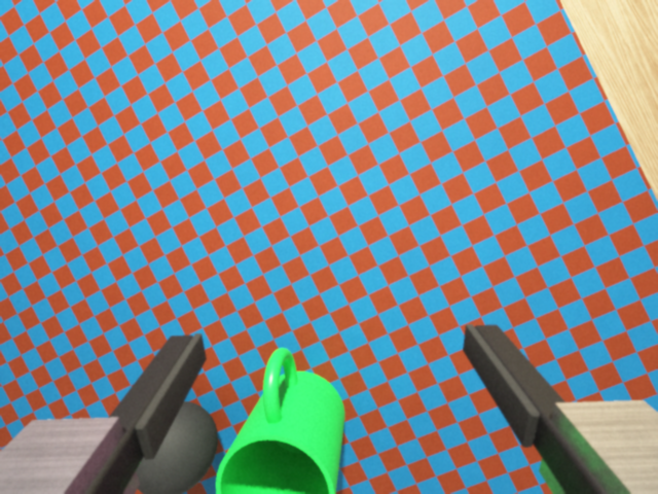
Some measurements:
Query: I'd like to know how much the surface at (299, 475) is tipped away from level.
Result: 90 degrees.
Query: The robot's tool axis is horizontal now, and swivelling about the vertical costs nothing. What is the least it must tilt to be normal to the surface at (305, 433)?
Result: 0 degrees.
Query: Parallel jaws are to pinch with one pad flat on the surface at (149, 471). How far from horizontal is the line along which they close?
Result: 81 degrees.
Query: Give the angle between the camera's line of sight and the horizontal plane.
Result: 82 degrees.
